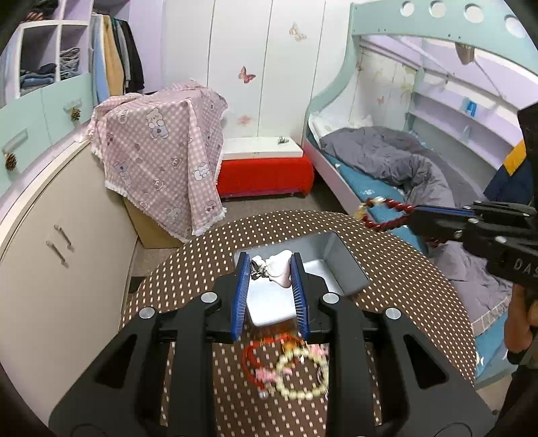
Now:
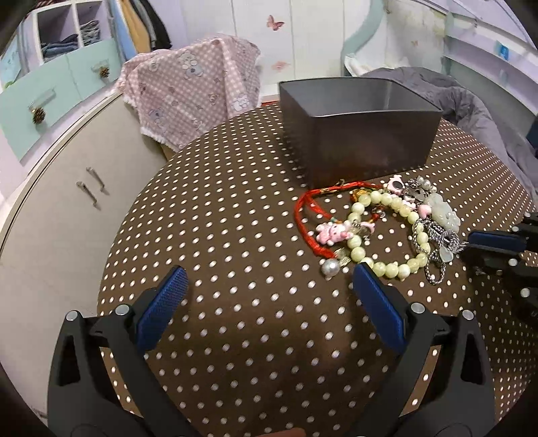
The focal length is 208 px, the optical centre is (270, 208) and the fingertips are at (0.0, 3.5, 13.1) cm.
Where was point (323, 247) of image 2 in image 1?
[259, 382]
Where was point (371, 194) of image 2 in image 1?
[293, 350]
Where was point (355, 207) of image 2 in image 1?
[281, 360]
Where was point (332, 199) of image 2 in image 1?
[267, 348]
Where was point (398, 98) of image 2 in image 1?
[336, 251]
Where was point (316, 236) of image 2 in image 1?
[255, 375]
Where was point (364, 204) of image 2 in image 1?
[288, 357]
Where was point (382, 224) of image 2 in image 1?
[300, 365]
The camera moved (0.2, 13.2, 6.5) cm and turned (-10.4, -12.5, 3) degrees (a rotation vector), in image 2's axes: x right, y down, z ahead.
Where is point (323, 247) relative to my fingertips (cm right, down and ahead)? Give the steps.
Same point in image 1: (259, 382)
Lens distortion: too large to triangulate
Depth by eye ≈ 13.6 cm
Right of the camera = (x - centre x) * depth / focal length = (323 - 270) * 13.6 / 208 = 3.5 cm
Down from the camera = (y - centre y) * depth / focal length = (247 - 208) * 13.6 / 208 = 2.5 cm
Offset = (right, down, depth) - fingertips = (3.5, 2.5, 13.6) - (0.0, 3.5, 13.1) = (3.5, -1.0, 0.5) cm
Would closing now pinch that exact spot? maybe
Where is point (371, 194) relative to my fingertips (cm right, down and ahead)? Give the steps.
Same point in image 1: (293, 350)
Lens distortion: too large to triangulate
Depth by eye ≈ 14.2 cm
Right of the camera ≈ 7.6 cm
Down from the camera ≈ -1.0 cm
Offset = (right, down, depth) - fingertips = (7.6, -1.0, 14.2) - (0.0, 3.5, 13.1) = (7.6, -4.5, 1.1) cm
Would closing now pinch that exact spot? no
